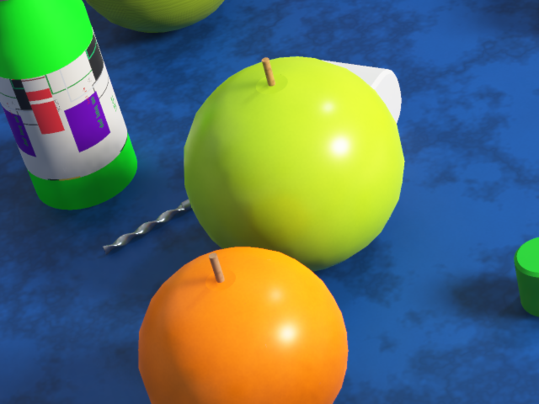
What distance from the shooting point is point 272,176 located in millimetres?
551

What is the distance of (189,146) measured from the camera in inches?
22.74

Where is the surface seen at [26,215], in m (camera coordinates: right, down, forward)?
(-0.095, 0.005, 0.659)

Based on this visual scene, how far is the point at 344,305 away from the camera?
581 millimetres

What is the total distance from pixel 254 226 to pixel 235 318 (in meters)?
0.064

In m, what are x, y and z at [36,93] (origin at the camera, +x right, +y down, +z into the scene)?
(-0.086, -0.040, 0.620)

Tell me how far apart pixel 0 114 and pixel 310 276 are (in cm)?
24.2

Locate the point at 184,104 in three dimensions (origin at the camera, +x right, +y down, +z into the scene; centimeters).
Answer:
(-3.5, -4.0, 69.4)

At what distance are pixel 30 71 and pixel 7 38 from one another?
0.050ft

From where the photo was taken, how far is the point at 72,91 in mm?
623

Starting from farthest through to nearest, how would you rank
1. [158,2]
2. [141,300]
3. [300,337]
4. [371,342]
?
1. [158,2]
2. [141,300]
3. [371,342]
4. [300,337]

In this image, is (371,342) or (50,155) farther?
(50,155)

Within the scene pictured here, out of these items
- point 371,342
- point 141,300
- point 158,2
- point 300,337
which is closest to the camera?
point 300,337

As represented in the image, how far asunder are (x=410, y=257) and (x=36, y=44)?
0.508 ft

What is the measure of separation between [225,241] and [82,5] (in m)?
0.113

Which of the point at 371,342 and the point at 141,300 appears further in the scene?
the point at 141,300

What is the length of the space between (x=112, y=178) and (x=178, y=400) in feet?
0.540

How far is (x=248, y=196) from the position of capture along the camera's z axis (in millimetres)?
556

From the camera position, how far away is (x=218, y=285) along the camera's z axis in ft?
1.672

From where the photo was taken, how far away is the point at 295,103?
0.558 meters

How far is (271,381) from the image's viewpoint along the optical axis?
499 mm

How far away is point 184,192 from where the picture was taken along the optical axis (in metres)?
0.649
